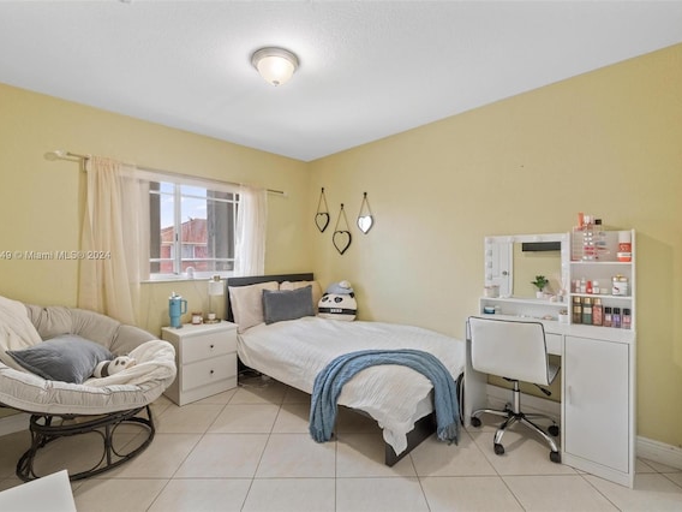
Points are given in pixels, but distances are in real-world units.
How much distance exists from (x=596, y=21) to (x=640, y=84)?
2.17ft

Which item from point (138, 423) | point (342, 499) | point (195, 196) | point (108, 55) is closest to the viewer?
point (342, 499)

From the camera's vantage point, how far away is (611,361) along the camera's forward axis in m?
1.96

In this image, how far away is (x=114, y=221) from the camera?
2.93 m

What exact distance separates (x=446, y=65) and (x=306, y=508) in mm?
2829

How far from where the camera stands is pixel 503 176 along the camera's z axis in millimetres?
2840

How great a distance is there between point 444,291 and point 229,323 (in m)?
2.17

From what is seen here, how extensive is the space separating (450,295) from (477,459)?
54.6 inches

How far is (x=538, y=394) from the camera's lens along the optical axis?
265cm

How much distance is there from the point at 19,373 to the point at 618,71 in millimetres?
4143

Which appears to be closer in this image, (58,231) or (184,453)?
(184,453)

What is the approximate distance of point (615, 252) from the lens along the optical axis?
89.7 inches

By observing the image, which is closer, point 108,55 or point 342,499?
point 342,499

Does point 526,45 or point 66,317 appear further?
point 66,317

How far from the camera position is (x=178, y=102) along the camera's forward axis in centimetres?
283

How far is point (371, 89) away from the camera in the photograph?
2623 mm

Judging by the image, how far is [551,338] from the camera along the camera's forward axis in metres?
2.20

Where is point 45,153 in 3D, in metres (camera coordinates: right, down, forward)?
(-2.35, -0.82, 2.67)

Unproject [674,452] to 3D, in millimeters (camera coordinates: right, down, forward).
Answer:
(2050, 1208, 2067)

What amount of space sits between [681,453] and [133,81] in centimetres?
439

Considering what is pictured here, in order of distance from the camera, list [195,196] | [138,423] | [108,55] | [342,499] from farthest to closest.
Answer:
[195,196] → [138,423] → [108,55] → [342,499]

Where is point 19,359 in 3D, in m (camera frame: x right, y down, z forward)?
(-1.96, 0.63, 2.05)

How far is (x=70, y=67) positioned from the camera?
7.53ft
